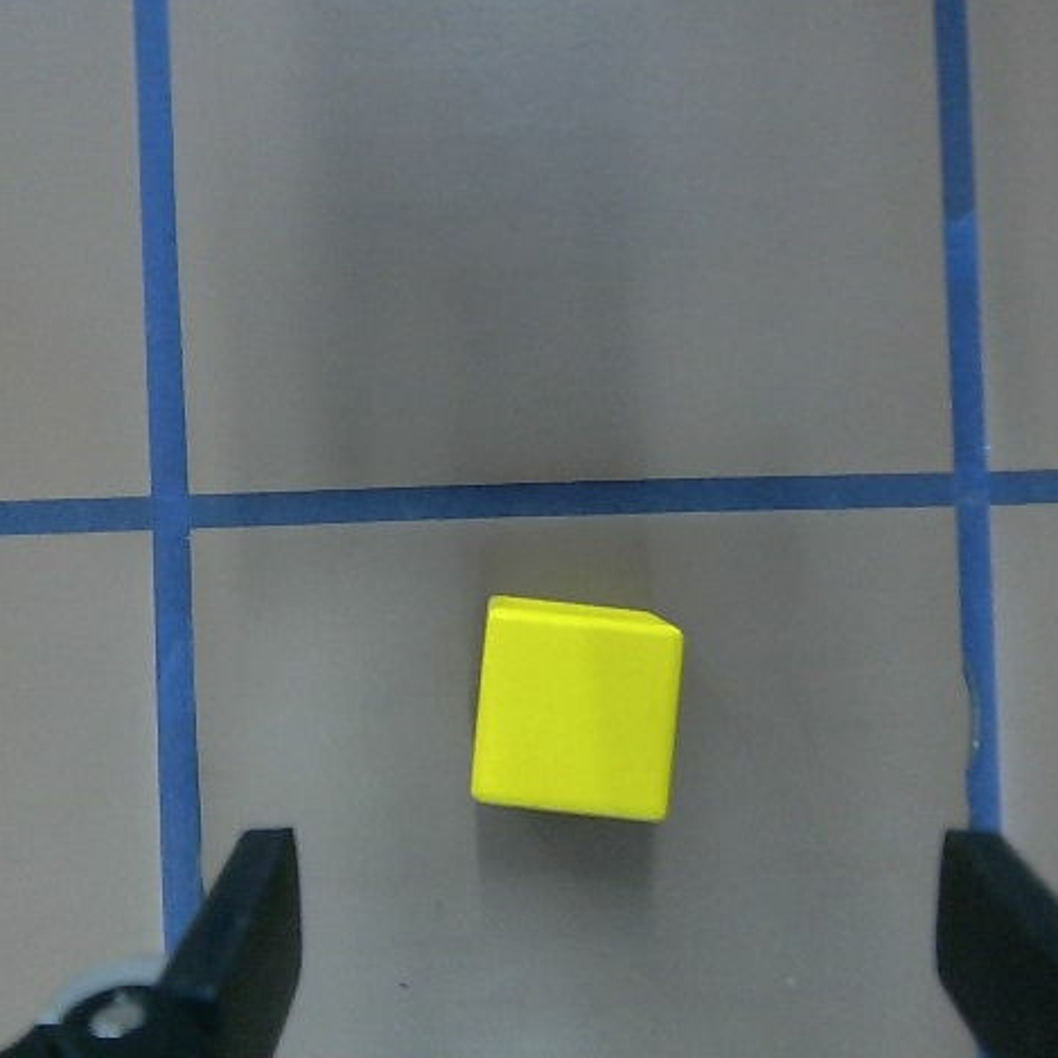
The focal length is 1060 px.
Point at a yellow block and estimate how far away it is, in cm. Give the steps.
Location: (580, 680)
Endpoints: (567, 810), (588, 605)
Size in the image = sqrt((588 - 567)^2 + (810 - 605)^2) = 206 px
Real size ≈ 5.4 cm
Depth = focal length * real size / size in the image = 1060 * 5.4 / 206 = 27.8 cm
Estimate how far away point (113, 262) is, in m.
0.322
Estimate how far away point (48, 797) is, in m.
0.325
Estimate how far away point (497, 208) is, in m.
0.323
